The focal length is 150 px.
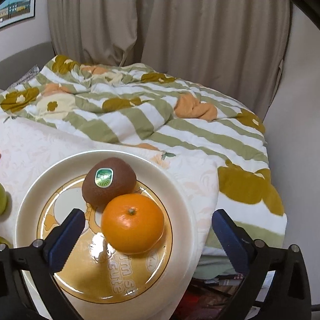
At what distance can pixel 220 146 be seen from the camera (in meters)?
0.547

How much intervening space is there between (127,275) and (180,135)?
520 mm

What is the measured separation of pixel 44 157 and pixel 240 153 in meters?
0.609

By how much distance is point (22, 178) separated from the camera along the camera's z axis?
0.557 feet

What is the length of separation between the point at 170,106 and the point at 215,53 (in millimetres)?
720

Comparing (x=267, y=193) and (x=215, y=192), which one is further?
(x=267, y=193)

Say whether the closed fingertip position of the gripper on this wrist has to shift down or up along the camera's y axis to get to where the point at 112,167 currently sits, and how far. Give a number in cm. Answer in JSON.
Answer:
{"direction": "up", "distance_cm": 3.7}

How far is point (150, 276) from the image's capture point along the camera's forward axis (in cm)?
11.7

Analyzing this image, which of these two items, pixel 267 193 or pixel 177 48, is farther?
pixel 177 48

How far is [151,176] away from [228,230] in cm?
11.3

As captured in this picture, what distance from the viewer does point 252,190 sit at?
12.62 inches

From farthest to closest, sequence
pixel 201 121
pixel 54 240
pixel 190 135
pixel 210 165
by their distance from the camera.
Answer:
1. pixel 201 121
2. pixel 190 135
3. pixel 210 165
4. pixel 54 240

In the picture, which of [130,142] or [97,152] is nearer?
[97,152]

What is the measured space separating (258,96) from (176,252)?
1281 mm

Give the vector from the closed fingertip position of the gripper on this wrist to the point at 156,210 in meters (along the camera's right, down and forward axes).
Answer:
(0.007, -0.001, -0.001)

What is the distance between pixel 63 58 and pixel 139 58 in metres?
0.631

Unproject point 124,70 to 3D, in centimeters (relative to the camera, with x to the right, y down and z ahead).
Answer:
(-24.0, -66.1, 95.1)

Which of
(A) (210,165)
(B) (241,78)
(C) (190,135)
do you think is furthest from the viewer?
(B) (241,78)

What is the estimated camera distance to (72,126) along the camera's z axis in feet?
1.696

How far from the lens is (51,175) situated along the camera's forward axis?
0.155 meters

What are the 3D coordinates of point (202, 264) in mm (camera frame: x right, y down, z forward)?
(136, 309, 361)

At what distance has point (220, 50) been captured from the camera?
2.734ft

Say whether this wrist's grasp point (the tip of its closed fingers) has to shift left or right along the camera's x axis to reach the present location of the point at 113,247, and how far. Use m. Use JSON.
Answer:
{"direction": "left", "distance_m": 0.030}

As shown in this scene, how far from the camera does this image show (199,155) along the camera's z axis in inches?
17.17

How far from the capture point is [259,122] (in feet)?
2.468

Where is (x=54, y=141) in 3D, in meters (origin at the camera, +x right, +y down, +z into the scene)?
(-0.193, -0.036, 0.228)

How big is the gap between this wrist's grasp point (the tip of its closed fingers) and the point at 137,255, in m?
0.056
